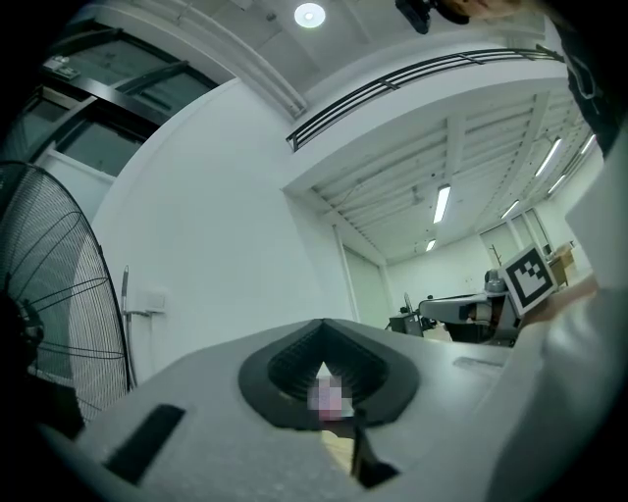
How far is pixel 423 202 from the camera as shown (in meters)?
2.359

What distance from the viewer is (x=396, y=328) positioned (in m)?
2.227

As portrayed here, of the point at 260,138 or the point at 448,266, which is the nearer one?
the point at 260,138

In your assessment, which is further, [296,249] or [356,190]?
[356,190]

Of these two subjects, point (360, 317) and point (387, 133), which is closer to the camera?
point (387, 133)

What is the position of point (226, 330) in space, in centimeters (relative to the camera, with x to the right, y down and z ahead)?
(-45.0, 40.5, 60.5)

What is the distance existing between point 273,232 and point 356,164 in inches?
49.57

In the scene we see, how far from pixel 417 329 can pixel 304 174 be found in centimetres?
290.3

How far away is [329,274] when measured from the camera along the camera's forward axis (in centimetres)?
169.4

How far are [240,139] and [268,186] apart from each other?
0.574 m

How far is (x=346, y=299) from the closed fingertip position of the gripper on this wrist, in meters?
1.860

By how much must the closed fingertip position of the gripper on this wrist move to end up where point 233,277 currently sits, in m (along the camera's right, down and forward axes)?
(-0.477, 0.109, 0.636)

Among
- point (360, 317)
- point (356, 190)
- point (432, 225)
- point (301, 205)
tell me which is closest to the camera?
point (301, 205)

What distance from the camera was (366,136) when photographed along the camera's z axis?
104.9cm

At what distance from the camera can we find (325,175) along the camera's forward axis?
4.609 feet

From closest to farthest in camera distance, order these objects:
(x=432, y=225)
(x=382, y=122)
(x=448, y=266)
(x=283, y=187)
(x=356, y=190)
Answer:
(x=382, y=122) < (x=283, y=187) < (x=356, y=190) < (x=432, y=225) < (x=448, y=266)

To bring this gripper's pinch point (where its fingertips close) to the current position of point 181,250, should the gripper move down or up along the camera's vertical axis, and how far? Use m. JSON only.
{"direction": "up", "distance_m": 0.044}

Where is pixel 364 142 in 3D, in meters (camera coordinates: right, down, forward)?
(0.407, -0.931, 1.105)

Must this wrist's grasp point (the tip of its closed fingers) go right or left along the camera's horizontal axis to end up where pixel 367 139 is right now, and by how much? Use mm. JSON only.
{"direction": "right", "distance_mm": 419}

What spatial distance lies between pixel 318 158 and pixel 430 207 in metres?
2.593

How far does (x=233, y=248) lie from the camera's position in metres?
0.806

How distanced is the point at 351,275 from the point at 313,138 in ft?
7.327

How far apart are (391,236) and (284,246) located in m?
3.240

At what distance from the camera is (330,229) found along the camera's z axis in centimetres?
219.2

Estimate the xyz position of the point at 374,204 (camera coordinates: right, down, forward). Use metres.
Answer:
(0.928, -0.731, 2.301)

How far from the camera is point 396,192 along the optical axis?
2.066 meters

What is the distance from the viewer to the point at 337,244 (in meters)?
2.211
